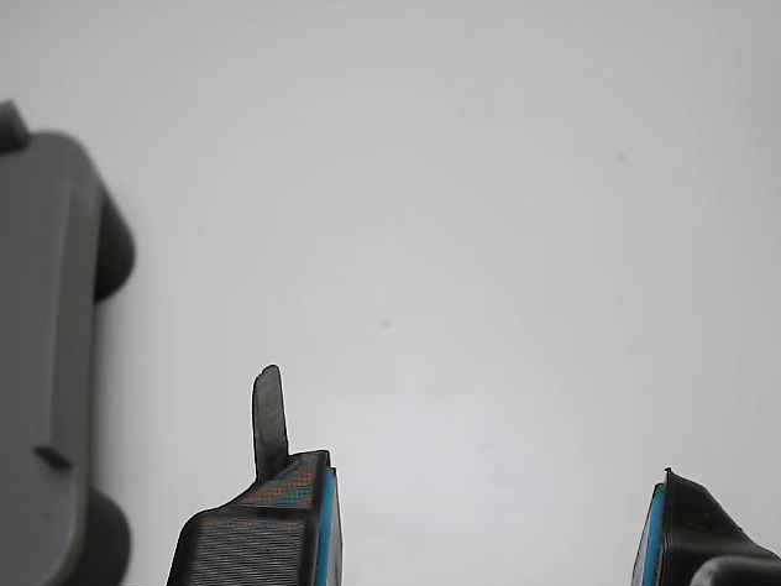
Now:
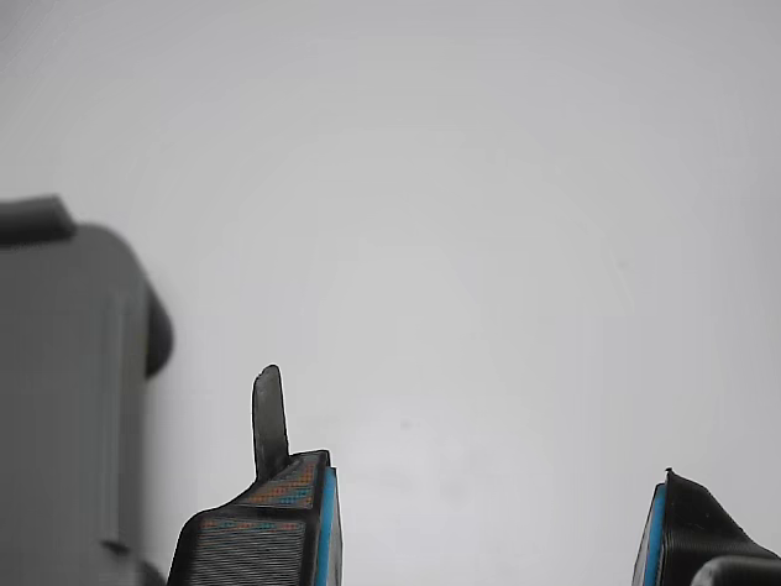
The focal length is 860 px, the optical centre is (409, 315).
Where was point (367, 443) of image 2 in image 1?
[340, 352]
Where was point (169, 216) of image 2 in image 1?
[133, 137]
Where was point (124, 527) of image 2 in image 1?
[62, 434]
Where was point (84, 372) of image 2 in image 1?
[30, 278]
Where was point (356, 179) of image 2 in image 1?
[326, 88]
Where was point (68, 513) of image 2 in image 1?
[8, 427]
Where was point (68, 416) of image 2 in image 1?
[12, 324]
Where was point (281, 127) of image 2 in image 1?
[249, 45]
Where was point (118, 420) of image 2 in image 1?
[58, 317]
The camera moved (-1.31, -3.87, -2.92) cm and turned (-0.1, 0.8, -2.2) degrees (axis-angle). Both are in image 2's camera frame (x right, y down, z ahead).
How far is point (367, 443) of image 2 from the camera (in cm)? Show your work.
Same point in image 1: (340, 352)
Lens distortion: small
Corrected for the turn = (340, 352) rotated by (0.1, -0.8, 2.2) degrees = (327, 348)
Parallax in y = 348 - 443 = -95 px
Pixels from centre = 348 - 315 = 33 px
Depth = (focal length · move down - pixels from centre · move ahead) / parallax = (860 · (-3.87) - 33 · (-2.92)) / (-95) = (-3328.2 - (-96.36)) / (-95) = -3231.84 / (-95) = 34.0 cm
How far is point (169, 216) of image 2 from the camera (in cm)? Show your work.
Same point in image 1: (133, 137)
Lens distortion: too large to triangulate
Estimated depth ≈ 37.9 cm
